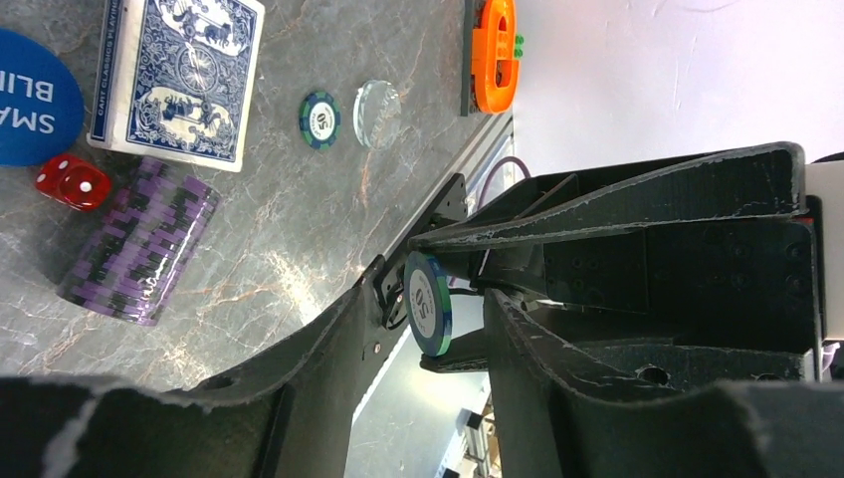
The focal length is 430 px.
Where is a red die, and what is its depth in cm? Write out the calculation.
Position in the image: (72, 181)
Opposite edges: (64, 203), (84, 162)
Size in pixels = √((84 - 64)² + (203 - 162)²) = 46 px
Actual size ≈ 1.8 cm
Depth = focal length · actual size / size in pixels = 430 · 1.8 / 46 = 16.8 cm
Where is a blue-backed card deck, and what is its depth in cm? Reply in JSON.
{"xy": [180, 44], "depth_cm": 19.1}
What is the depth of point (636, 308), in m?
0.18
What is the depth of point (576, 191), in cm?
18.2
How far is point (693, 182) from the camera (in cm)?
13.7
